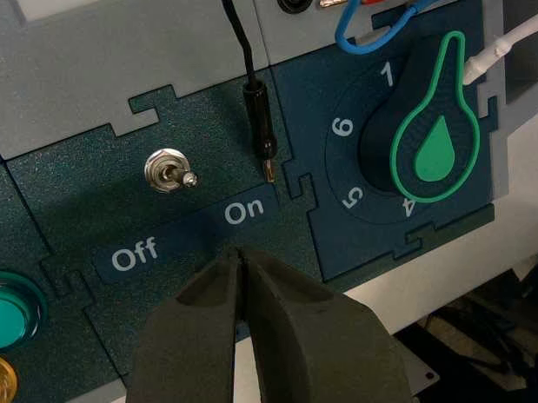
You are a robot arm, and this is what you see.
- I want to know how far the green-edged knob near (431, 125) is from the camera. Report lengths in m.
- Close to 0.144 meters.
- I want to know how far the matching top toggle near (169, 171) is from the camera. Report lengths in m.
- Close to 0.140 meters.
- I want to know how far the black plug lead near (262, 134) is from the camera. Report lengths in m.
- Close to 0.130 meters.
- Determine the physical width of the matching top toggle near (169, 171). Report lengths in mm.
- Around 17 millimeters, I'd say.
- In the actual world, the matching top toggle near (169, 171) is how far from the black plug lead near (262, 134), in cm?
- It comes to 3.7 centimeters.
